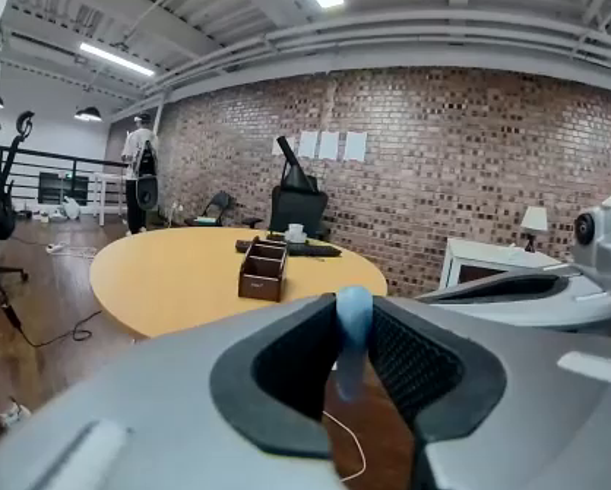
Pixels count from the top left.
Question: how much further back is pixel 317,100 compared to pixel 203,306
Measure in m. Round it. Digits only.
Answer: 1.6

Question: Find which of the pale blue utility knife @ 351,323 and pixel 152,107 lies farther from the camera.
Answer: pixel 152,107

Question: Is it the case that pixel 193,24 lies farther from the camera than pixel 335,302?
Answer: yes

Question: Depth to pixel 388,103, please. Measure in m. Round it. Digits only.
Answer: 1.7

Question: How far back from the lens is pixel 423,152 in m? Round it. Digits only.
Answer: 1.6

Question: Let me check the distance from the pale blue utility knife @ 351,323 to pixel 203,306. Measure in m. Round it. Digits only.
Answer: 0.5

